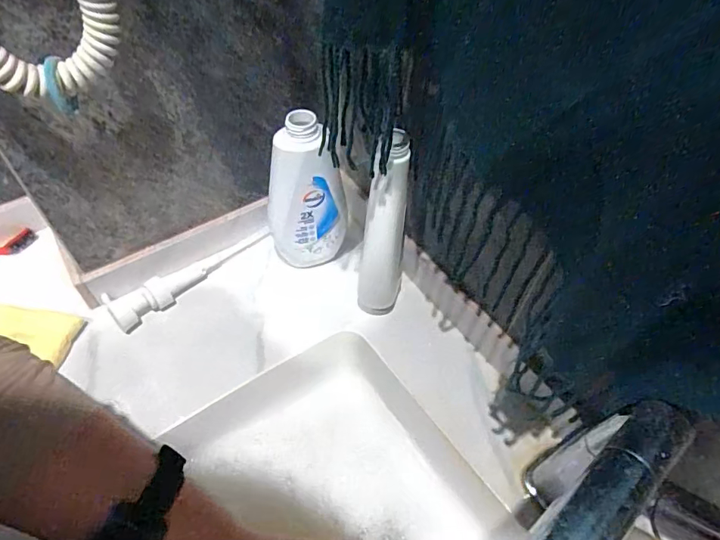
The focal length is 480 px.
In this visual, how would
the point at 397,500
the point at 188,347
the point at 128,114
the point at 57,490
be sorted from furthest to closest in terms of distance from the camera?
the point at 188,347 > the point at 397,500 > the point at 128,114 > the point at 57,490

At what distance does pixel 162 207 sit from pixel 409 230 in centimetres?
27.7

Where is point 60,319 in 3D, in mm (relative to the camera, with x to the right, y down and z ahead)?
(-334, 55, 533)

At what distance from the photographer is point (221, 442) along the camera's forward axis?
20.27 inches

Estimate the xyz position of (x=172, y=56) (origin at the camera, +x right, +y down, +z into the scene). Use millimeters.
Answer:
(-165, -188, 422)

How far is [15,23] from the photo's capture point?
13.68 inches

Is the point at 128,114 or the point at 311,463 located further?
the point at 311,463

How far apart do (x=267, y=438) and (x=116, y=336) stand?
0.677 ft

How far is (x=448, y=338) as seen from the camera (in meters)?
0.551

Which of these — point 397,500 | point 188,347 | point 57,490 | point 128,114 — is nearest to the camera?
point 57,490

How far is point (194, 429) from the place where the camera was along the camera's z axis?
20.29 inches

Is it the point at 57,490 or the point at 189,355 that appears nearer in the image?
the point at 57,490

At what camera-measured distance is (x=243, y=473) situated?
1.661 feet

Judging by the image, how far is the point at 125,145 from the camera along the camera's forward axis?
1.488 feet

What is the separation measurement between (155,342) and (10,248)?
0.235 meters

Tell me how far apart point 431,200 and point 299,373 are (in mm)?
242

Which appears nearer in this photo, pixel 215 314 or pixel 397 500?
pixel 397 500

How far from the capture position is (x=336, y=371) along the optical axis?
1.771ft

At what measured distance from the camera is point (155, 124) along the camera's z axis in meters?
0.459

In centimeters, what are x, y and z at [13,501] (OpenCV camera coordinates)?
(-21.0, 14.0, 29.0)

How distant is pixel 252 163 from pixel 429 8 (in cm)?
35.1

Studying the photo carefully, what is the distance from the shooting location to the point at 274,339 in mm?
539

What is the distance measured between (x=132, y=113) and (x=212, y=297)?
0.219m
